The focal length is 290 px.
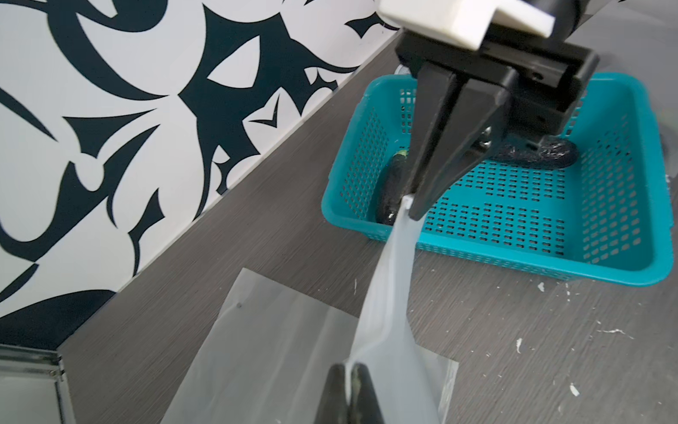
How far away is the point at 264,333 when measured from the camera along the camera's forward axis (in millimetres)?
420

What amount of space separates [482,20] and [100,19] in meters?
0.49

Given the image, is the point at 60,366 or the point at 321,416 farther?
the point at 60,366

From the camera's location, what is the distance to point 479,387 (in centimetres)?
32.3

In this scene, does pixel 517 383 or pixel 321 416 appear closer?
pixel 321 416

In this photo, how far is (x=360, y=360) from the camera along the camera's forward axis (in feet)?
0.32

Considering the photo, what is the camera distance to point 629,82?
0.34 meters

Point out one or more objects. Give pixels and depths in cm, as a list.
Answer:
- bench [548,372]: 31.3 cm

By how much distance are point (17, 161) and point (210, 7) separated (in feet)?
1.10

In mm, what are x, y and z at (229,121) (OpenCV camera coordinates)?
(-209, -163, 559)

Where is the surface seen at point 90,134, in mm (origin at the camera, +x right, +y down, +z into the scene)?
(-368, -106, 434)

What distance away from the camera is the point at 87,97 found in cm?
41.3

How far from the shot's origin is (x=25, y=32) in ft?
1.14

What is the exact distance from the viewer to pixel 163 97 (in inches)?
18.59

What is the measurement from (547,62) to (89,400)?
2.199ft

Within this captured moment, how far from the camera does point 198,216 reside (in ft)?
2.01

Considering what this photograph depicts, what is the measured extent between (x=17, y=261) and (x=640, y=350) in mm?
826

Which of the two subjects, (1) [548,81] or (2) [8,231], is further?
(2) [8,231]
